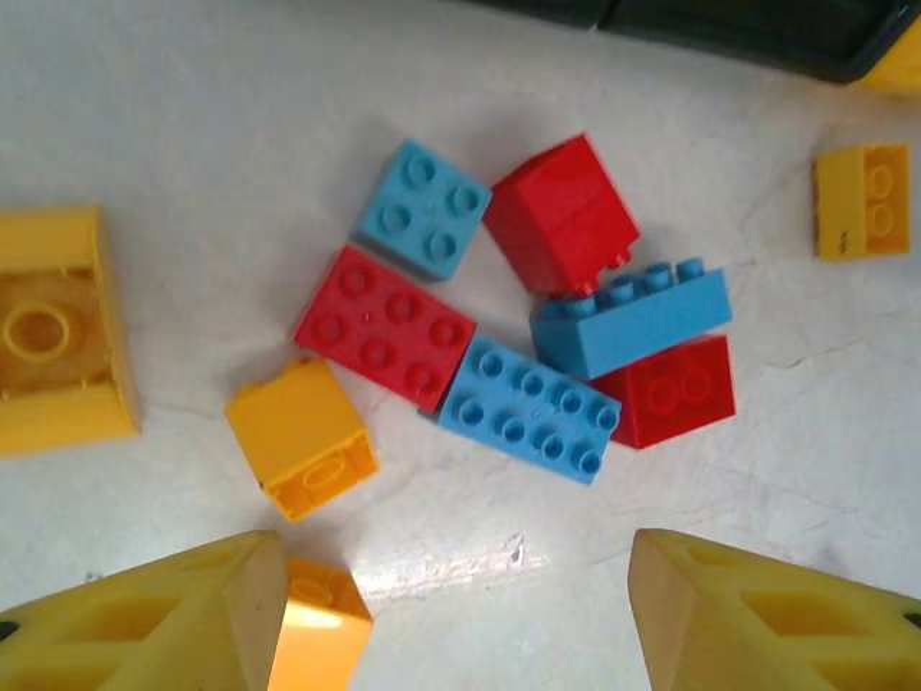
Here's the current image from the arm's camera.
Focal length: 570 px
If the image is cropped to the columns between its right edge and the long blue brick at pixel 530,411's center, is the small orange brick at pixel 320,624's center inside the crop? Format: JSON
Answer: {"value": "no"}
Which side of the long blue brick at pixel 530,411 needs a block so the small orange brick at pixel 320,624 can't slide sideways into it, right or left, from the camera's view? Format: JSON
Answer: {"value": "left"}
